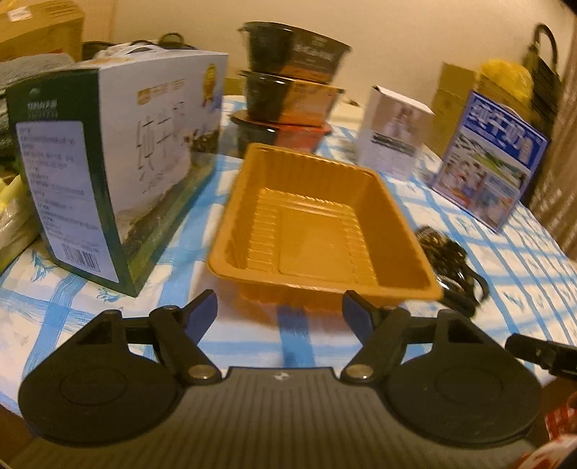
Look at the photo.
How far is the point at [95, 172] from me, looking through this camera (m)? Tell me briefly.
Depth: 0.147 meters.
Now determine: the point at [448, 264] or the point at [388, 71], which is farther from the camera? Tell me briefly.
The point at [388, 71].
is the empty orange plastic tray at [324, 231] further away than 0.2 meters from cam
Yes.
How much depth separates the point at [174, 143] from the point at [454, 237] (m)? Answer in a sentence.
It's 0.197 meters deeper.
At what distance from the camera does the point at [214, 214] appear (m)? Tell me briefly.
About 0.351 meters.
Estimate how far from the lens the point at [321, 436] is. I need it in m. Tell me briefly.
0.039 meters, roughly.
